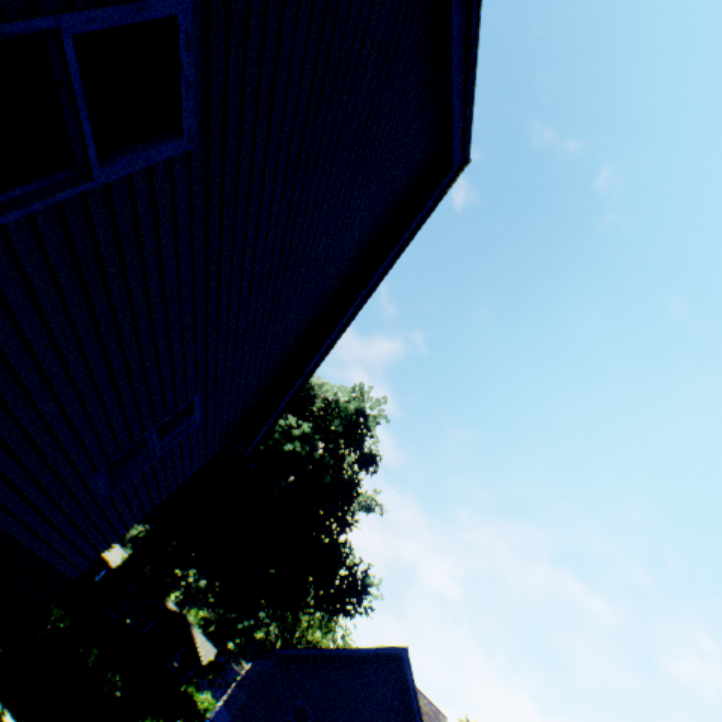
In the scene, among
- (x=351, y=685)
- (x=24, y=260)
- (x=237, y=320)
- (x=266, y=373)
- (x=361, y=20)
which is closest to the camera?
(x=24, y=260)

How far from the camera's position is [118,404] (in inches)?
208

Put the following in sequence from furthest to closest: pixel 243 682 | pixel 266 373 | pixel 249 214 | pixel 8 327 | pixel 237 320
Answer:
pixel 243 682 → pixel 266 373 → pixel 237 320 → pixel 249 214 → pixel 8 327

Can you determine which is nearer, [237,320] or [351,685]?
[237,320]

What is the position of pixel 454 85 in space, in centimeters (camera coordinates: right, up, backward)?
(109, 325, -543)

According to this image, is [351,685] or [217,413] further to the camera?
[351,685]

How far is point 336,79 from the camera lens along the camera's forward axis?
4290mm

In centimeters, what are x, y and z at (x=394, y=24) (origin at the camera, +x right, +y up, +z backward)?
(32, 323, -440)

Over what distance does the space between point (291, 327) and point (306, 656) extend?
80.1 feet

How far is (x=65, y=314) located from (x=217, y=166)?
5.39 ft

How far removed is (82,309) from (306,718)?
38.0 m

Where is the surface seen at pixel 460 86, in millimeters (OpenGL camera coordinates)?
(1202, 3337, -5598)

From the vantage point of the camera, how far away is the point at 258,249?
5.34 m

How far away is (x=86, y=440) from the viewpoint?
5278 mm

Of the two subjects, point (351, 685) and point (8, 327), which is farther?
point (351, 685)

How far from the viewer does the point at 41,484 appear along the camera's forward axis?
5.17m

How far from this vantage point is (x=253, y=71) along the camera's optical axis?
345 centimetres

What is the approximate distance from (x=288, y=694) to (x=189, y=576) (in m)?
64.0

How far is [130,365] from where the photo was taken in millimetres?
4921

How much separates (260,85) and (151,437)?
15.8ft

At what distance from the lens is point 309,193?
17.6 feet

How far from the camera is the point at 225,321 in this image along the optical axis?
19.4 feet

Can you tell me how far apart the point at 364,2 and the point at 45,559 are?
748 centimetres
